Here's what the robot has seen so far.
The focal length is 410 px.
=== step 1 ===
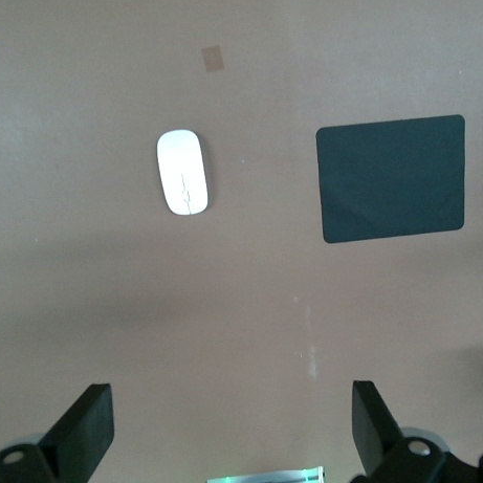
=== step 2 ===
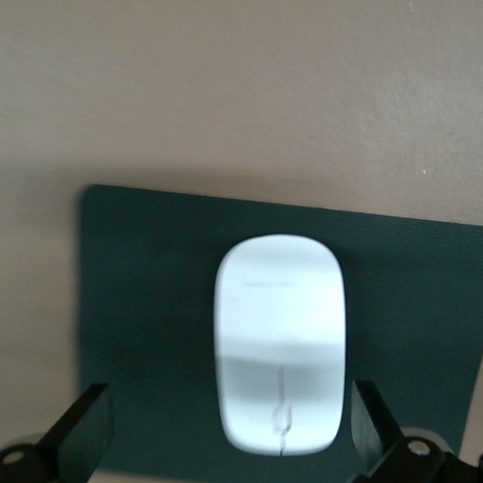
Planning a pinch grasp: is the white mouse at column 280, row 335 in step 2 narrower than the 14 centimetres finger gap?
yes
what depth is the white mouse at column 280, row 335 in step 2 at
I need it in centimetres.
18.2 centimetres
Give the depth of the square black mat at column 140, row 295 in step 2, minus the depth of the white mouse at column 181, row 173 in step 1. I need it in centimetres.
-34.0 centimetres
